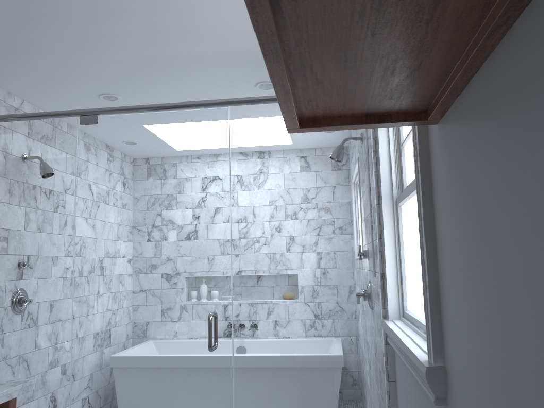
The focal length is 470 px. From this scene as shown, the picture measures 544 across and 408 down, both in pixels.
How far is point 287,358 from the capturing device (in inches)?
205

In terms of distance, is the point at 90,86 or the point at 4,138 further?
the point at 4,138

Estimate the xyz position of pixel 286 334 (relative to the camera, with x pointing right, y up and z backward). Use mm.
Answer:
(181, -1679, -6066)

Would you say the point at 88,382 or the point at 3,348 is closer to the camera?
the point at 3,348

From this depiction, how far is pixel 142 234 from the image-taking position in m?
6.83

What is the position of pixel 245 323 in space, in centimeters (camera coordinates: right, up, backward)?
(-34, -154, -608)

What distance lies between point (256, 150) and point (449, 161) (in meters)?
6.59

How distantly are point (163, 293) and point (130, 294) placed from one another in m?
0.44

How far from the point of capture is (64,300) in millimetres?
5384

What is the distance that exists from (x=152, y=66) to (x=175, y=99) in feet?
1.83

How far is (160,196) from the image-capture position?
714 centimetres

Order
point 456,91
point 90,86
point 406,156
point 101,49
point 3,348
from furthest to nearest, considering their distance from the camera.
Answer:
point 3,348
point 406,156
point 90,86
point 101,49
point 456,91

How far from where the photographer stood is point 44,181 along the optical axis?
20.0ft

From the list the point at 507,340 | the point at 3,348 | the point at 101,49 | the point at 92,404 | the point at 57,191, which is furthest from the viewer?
the point at 57,191

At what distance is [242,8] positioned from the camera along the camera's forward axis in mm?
2145

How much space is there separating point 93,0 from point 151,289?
15.9ft

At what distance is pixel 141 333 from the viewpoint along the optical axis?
610 cm

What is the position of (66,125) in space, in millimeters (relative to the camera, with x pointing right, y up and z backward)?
(-2960, 1134, -6775)

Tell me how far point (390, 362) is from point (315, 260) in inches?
178

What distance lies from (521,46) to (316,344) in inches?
227

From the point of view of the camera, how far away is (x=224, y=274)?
6417mm

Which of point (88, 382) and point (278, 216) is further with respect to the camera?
point (278, 216)

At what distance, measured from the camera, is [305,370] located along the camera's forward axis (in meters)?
5.23
